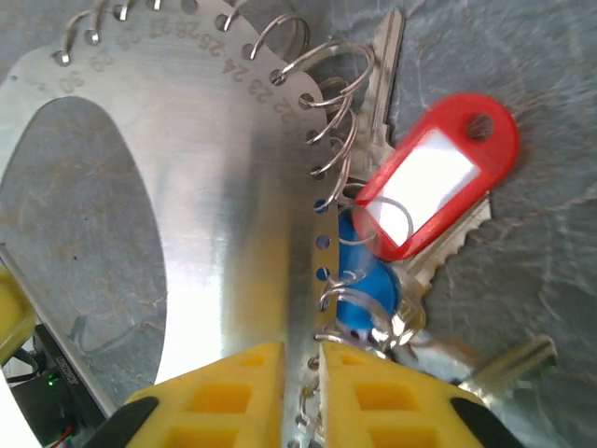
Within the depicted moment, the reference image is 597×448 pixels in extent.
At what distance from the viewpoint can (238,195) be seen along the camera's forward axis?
99 millimetres

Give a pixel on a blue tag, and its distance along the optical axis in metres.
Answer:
(364, 285), 0.099 metres

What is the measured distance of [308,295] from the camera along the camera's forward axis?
10.0cm

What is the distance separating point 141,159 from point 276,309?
0.184 feet

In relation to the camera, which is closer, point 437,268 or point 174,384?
point 174,384

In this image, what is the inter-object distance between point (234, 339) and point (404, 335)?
0.048 m

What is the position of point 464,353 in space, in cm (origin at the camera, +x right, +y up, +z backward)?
(4.2, -3.4, -9.4)

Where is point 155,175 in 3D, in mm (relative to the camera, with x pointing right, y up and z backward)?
(-41, 13, -101)

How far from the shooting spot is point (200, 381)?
70mm

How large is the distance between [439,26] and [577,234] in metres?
0.056

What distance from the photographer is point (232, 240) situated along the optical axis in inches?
3.96

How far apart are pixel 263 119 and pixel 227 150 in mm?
13

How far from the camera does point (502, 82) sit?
8.0cm

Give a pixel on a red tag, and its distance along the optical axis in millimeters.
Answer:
(438,182), 87 millimeters

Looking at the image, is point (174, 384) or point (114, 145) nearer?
point (174, 384)

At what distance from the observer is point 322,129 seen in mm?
96

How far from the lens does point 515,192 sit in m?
0.081

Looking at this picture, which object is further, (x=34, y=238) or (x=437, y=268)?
(x=34, y=238)

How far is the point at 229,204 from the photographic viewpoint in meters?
0.100

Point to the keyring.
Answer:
[215, 187]
